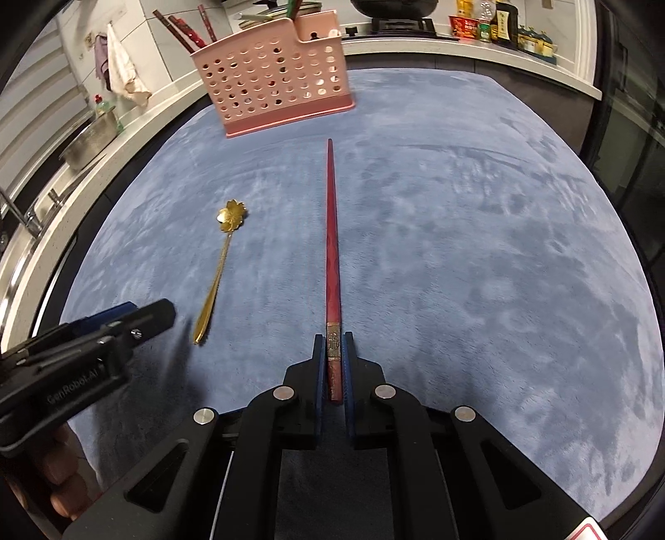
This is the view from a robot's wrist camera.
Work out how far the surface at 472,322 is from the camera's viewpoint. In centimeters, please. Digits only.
12.2
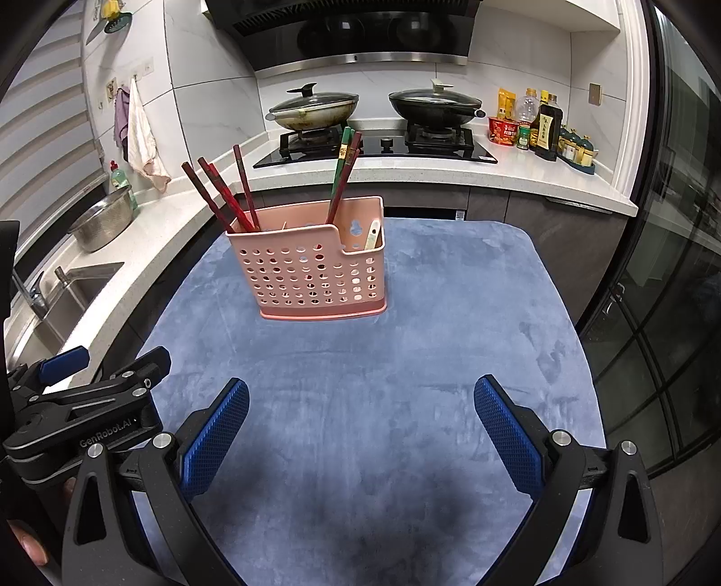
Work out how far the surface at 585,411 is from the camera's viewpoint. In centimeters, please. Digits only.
24.6
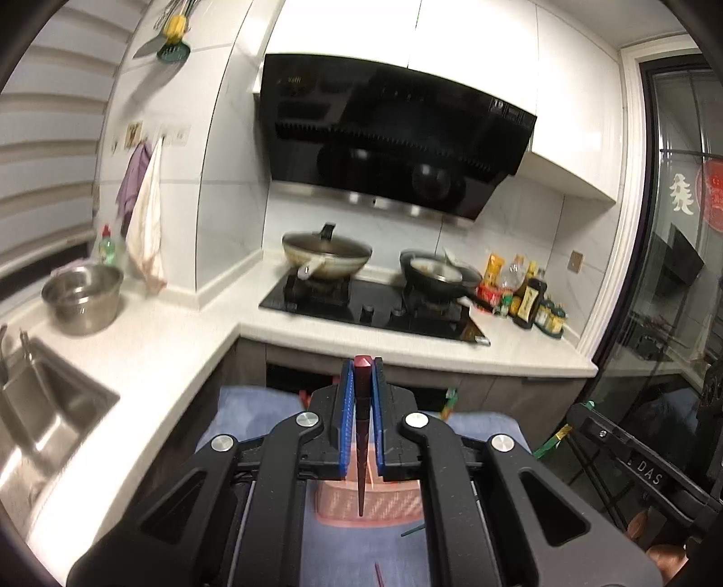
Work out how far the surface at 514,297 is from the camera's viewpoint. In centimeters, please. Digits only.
113.2
